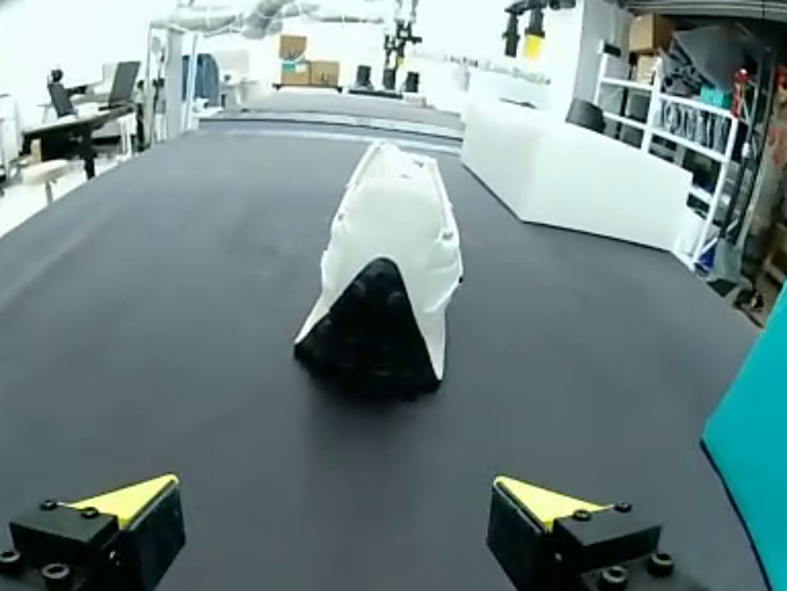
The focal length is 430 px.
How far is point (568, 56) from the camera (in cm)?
356.9
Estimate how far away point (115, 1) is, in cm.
347.1
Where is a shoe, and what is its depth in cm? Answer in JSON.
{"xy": [384, 269], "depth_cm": 21.0}
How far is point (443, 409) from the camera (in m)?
0.241
